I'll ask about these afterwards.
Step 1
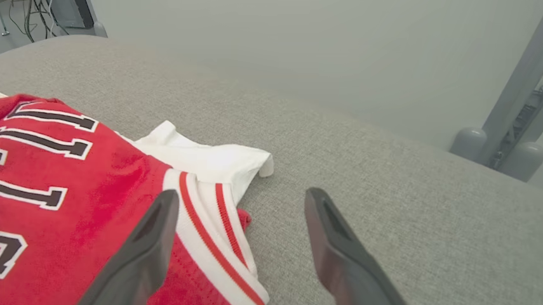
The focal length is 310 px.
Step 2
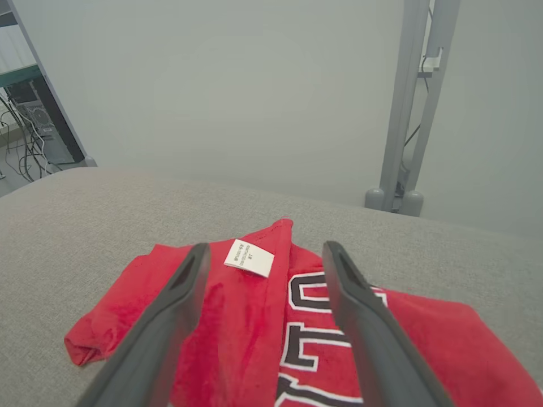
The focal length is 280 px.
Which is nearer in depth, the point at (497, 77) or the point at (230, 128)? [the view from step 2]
The point at (497, 77)
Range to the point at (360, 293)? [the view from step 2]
Approx. 81 millimeters
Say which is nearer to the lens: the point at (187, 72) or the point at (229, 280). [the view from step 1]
The point at (229, 280)
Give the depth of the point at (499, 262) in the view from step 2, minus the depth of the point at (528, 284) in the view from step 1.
80 millimeters
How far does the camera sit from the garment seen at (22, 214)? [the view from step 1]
Approx. 142 millimeters
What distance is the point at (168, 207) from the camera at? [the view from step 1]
Approx. 94 millimeters
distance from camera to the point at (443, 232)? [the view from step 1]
Approx. 200 millimeters
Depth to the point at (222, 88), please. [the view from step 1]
Approx. 347 millimeters
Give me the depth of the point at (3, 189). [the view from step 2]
Approx. 1402 millimeters
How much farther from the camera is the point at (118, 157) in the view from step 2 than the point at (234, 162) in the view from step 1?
718 millimeters
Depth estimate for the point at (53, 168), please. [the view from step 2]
Approx. 1502 millimeters
